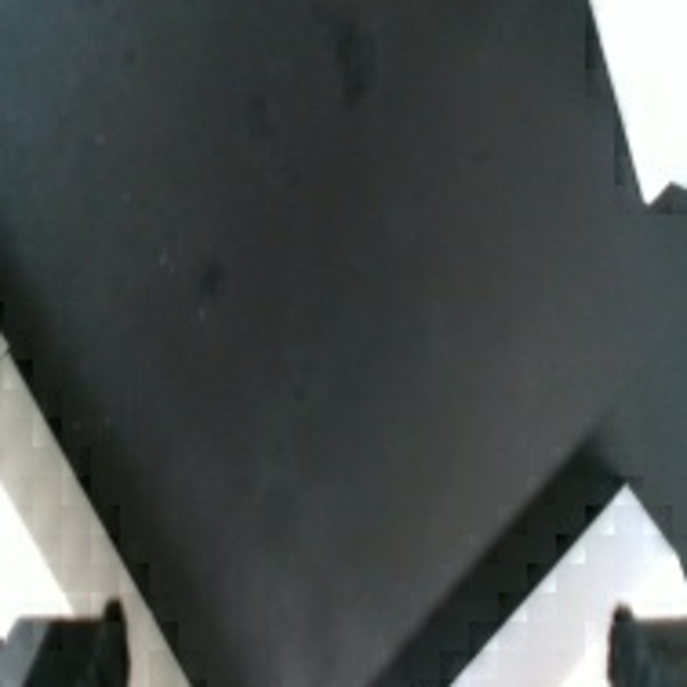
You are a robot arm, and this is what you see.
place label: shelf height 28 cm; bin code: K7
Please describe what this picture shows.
A dark, nearly black flat surface fills most of the view, with bright white areas around its edges and dark gripper fingertips in the bottom corners.
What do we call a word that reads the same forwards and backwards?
It is called a palindrome.
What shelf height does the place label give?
28 cm
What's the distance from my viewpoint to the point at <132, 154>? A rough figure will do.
Roughly 0.18 metres
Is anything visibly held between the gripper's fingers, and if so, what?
Nothing that can be seen
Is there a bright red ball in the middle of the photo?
No, there is no red ball there.
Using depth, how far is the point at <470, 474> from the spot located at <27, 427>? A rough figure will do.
Roughly 0.15 metres
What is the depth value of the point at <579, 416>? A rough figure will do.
Roughly 0.20 metres
